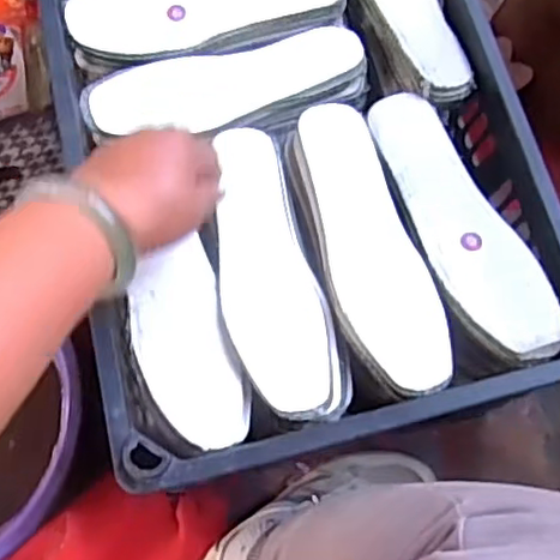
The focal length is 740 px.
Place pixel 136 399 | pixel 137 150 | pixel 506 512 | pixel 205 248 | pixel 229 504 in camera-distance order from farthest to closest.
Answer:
pixel 229 504 > pixel 205 248 > pixel 136 399 > pixel 137 150 > pixel 506 512

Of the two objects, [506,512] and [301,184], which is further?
[301,184]

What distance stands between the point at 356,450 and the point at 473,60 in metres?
0.384

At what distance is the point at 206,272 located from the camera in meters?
0.546

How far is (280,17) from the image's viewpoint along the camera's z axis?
2.018ft

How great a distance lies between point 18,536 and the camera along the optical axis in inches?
24.64

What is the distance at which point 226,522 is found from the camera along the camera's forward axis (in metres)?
0.712

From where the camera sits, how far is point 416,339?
1.736ft

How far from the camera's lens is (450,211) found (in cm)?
56.1

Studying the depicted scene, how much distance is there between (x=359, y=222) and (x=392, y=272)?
46 millimetres

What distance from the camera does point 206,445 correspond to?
49.2cm

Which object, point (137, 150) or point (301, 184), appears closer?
point (137, 150)

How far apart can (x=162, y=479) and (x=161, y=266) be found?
0.151 metres

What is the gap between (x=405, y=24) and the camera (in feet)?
1.971

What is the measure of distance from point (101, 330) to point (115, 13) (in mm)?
266

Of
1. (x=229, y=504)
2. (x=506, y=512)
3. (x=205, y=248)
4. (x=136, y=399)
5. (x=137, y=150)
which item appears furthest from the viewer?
(x=229, y=504)

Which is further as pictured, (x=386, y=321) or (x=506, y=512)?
(x=386, y=321)

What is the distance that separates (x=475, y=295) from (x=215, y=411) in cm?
20.1

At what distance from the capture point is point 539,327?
521mm

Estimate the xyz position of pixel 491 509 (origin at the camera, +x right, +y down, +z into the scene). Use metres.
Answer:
(0.099, 0.107, 0.360)

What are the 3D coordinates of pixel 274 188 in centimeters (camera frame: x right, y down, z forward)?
(-0.5, -7.1, 57.4)

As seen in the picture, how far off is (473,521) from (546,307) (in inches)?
8.65

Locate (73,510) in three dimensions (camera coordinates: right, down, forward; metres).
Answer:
(-0.194, 0.215, 0.711)
